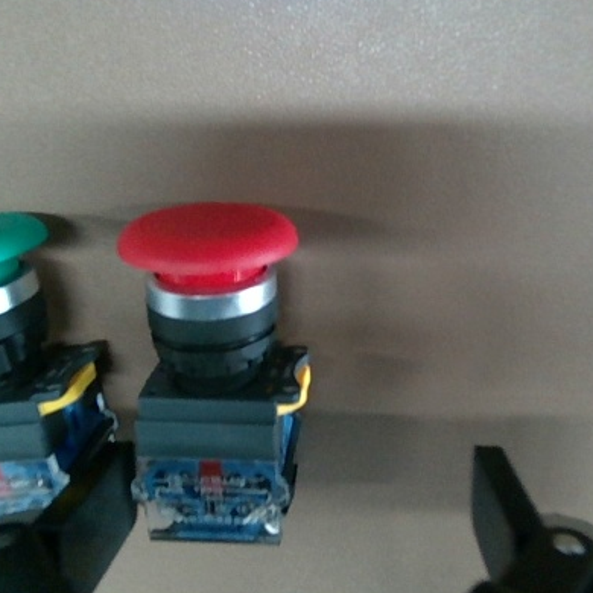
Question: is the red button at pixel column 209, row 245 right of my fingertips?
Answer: no

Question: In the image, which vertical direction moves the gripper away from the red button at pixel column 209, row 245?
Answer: down

